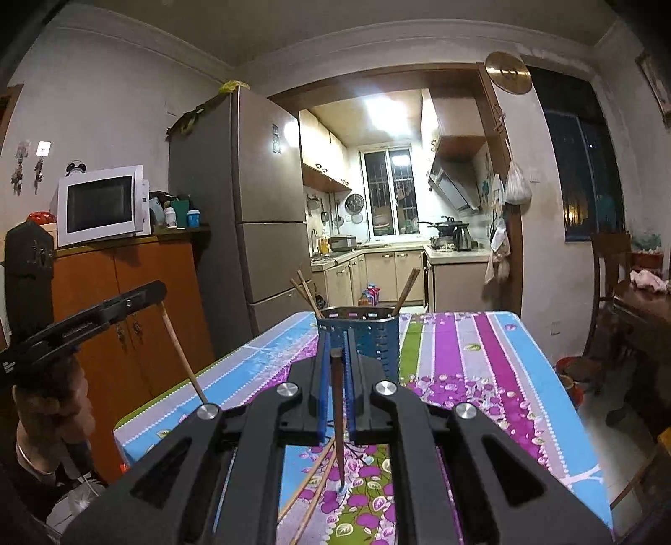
Q: How far is the orange wooden cabinet located at 162,269 from where the picture was taken?
A: Depth: 0.876 m.
Q: Is the gap between the camera and the blue perforated utensil holder located at 369,336 smaller than 0.8 m? True or false?
A: True.
Q: Depth to pixel 442,209, please.
A: The camera is 3.301 m from pixel 442,209.
Q: Does the gap between the lens and pixel 489,345 exceed 0.2 m? True or false?
A: True.
Q: How far apart are the orange wooden cabinet located at 162,269 and the blue perforated utensil holder located at 369,336 in real space, point to point?
A: Roughly 0.902 m in a straight line.
Q: Which one's further back, pixel 355,308 or pixel 467,286?
A: Pixel 467,286 is farther.
Q: Please verify whether the lens is less than 1.2 m from pixel 458,206. True or false?
A: False.
Q: Do you think pixel 411,168 or pixel 257,250 is closer to the camera?
A: Pixel 257,250, it seems.
